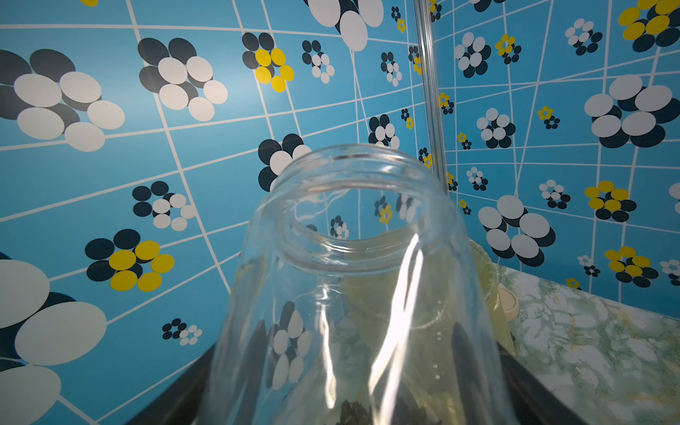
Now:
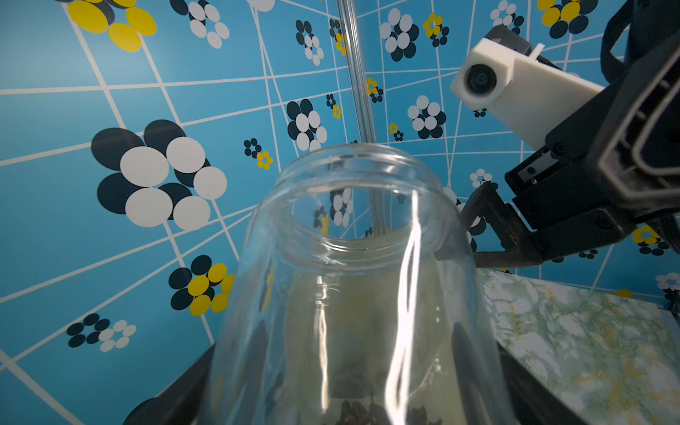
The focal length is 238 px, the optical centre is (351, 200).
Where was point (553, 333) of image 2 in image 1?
[616, 351]
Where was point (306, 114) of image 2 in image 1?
[384, 126]
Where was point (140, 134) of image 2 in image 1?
[280, 143]
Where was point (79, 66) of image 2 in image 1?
[257, 104]
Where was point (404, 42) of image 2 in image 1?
[476, 61]
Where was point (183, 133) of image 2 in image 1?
[302, 142]
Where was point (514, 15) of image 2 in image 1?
[592, 31]
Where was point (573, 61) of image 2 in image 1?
[661, 73]
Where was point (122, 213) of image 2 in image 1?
[267, 190]
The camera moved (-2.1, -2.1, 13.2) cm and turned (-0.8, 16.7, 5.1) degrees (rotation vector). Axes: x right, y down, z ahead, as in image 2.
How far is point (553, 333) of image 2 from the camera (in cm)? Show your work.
In image 1: (616, 351)
Lens distortion: small, but non-square pixels can throw off triangulation
Estimated depth ≈ 50.8 cm
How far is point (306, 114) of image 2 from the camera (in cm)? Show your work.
In image 1: (384, 126)
Lens distortion: small
With the camera's turn undone = (384, 126) rotated by (0.8, -16.7, -5.1) degrees = (307, 122)
Disparity in y = 122 − 114 = 8 px, too small to triangulate
Estimated depth ≈ 59.1 cm
